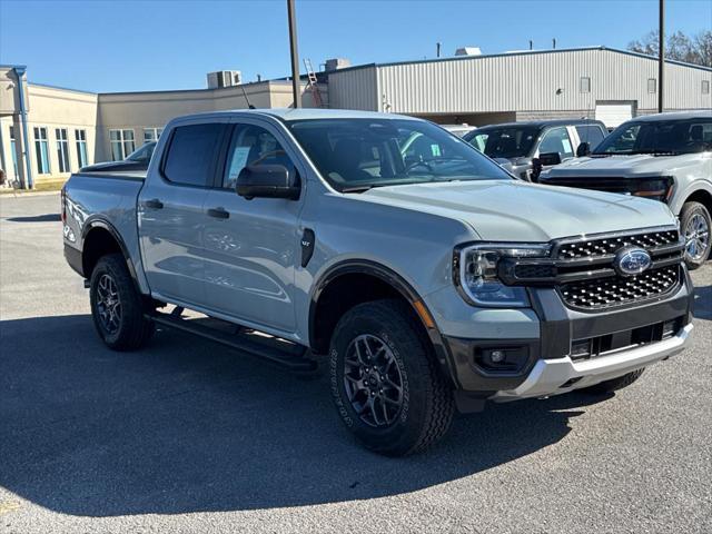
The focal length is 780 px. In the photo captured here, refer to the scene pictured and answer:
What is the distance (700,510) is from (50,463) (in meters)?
3.44

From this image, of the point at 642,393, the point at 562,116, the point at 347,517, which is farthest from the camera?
the point at 562,116

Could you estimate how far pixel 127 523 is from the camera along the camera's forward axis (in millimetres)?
3707

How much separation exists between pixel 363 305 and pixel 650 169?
5.93 meters

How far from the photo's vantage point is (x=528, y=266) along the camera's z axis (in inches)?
151

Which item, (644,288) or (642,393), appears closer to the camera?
(644,288)

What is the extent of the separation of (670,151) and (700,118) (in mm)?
679

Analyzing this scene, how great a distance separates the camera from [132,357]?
6785 millimetres

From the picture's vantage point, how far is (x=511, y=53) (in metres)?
38.2

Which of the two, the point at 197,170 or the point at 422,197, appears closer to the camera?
the point at 422,197

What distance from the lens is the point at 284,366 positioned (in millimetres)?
4910

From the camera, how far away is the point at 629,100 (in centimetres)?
4134

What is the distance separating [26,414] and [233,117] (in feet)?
8.34

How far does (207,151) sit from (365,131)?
1.30 m

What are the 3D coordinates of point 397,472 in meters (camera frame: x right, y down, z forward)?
(0.22, 1.10, 4.20)

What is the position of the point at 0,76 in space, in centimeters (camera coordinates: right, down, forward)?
(-1586, -851, 3488)

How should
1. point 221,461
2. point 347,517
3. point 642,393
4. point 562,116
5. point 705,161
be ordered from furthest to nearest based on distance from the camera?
point 562,116, point 705,161, point 642,393, point 221,461, point 347,517

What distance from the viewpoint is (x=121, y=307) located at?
6.77 metres

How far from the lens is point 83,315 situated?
8680mm

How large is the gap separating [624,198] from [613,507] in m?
1.89

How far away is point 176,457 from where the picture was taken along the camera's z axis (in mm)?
4480

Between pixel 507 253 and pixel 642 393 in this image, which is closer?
pixel 507 253

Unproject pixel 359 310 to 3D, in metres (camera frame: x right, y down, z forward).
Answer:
(0.02, 0.25, 4.42)
